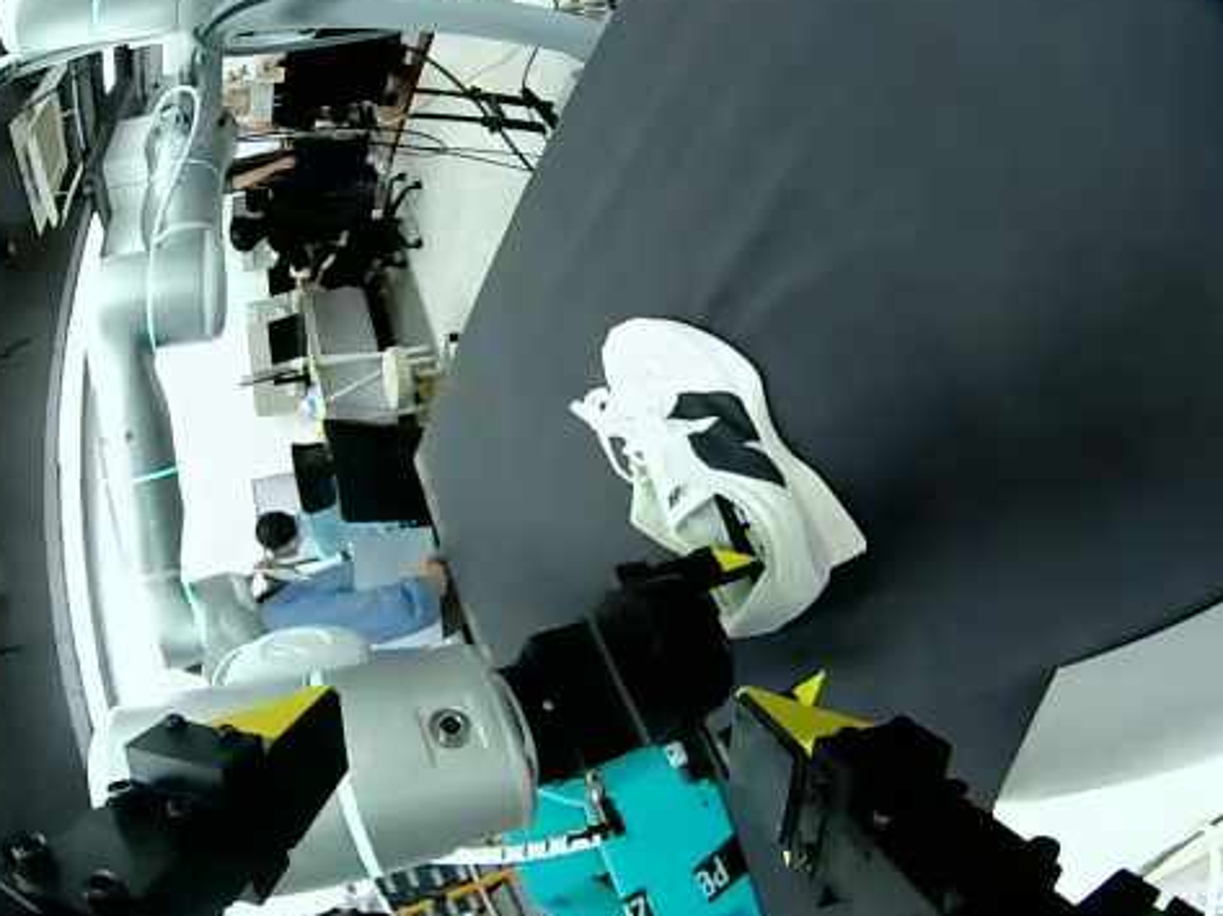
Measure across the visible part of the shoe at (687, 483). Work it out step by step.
Real size ~ 12.5 cm
Edges: (632, 520), (771, 429)
Size in pixels = sqrt((771 - 632)**2 + (520 - 429)**2) = 166 px
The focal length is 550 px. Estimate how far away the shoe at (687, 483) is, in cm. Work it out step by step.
Distance from the camera = focal length * real size / size in pixels = 550 * 12.5 / 166 = 41.4 cm
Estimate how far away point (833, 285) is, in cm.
31.5
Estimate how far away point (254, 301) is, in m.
3.44
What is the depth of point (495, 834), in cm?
19.9
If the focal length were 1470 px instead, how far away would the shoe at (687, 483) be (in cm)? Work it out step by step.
Distance from the camera = focal length * real size / size in pixels = 1470 * 12.5 / 166 = 110.7 cm
